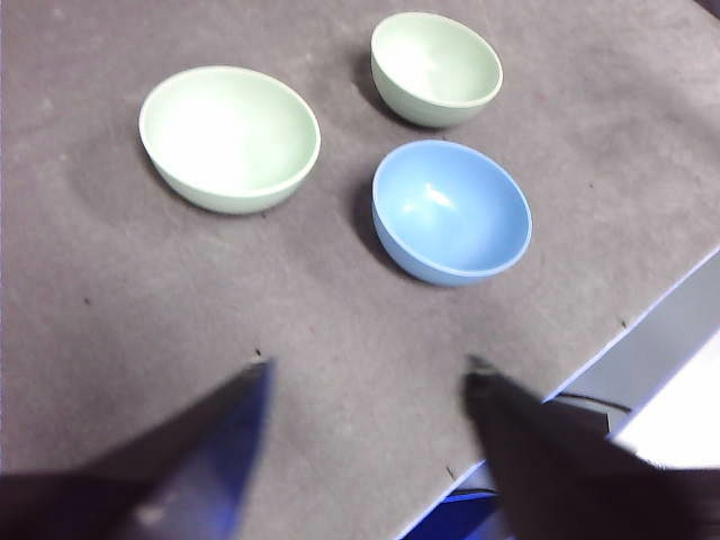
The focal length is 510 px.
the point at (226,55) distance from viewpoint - 53 centimeters
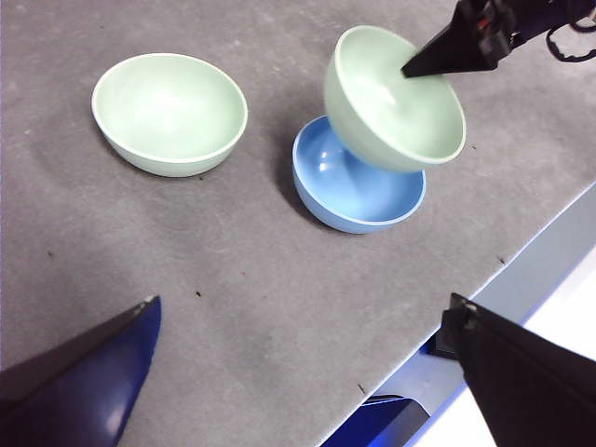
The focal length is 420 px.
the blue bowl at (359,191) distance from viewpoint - 45 centimeters
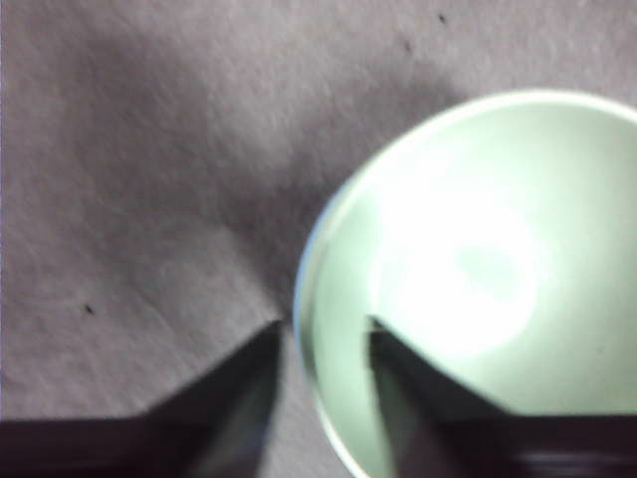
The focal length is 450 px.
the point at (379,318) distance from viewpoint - 20 centimeters
